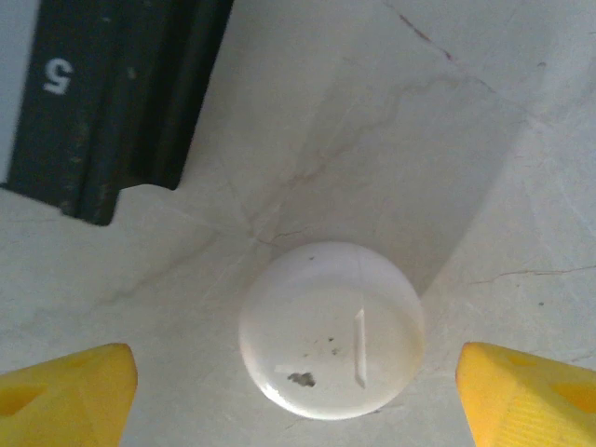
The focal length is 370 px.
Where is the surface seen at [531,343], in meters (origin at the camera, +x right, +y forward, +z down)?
(0.075, 0.114, 0.037)

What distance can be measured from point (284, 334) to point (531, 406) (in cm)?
5.1

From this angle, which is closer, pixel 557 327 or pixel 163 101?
pixel 163 101

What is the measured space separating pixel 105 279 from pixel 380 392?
0.277ft

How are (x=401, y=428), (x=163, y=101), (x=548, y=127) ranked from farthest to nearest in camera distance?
(x=401, y=428) → (x=548, y=127) → (x=163, y=101)

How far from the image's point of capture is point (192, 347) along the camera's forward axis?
114 millimetres

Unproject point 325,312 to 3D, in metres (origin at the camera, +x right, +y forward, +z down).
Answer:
(0.008, 0.088, 0.021)

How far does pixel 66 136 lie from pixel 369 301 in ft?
0.23

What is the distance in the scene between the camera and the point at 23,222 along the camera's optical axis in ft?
0.34

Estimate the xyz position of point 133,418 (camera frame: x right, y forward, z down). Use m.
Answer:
(-0.053, 0.121, 0.065)

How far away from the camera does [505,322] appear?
11.2cm

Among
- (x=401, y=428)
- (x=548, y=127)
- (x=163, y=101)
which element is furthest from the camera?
(x=401, y=428)

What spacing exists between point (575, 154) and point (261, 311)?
0.10m

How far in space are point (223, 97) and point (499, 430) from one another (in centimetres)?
9.9

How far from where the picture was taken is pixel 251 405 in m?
0.12

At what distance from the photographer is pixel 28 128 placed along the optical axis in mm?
58

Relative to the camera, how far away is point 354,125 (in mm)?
98

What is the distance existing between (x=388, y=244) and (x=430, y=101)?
0.133ft

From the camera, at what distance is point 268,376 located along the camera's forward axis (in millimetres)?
93

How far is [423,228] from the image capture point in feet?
0.34

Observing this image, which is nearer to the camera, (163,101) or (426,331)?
(163,101)

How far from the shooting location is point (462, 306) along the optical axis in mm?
111
